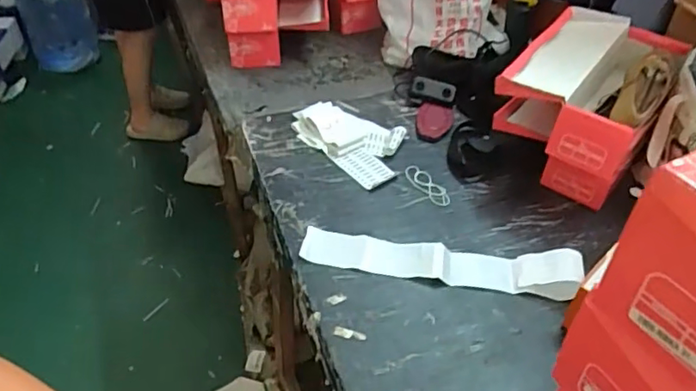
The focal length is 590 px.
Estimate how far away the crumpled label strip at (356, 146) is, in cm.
119.8
